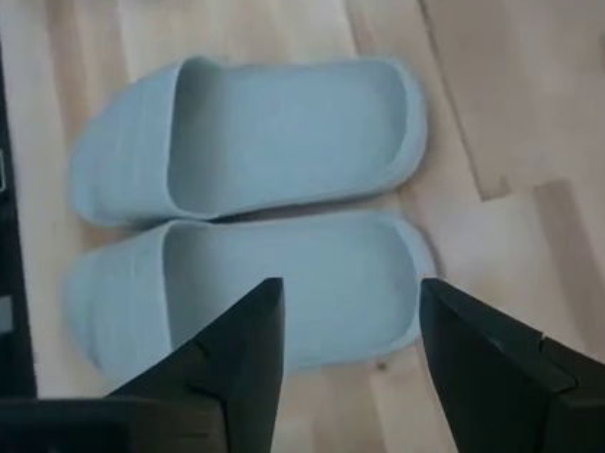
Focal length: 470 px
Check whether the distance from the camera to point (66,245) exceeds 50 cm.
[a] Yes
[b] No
[b]
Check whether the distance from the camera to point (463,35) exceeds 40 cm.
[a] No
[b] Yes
[a]
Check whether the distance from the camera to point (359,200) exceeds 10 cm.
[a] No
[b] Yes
[b]
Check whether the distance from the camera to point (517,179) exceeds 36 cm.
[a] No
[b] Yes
[a]
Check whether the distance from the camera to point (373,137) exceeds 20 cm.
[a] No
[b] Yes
[b]
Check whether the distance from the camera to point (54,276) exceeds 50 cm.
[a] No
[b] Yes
[a]
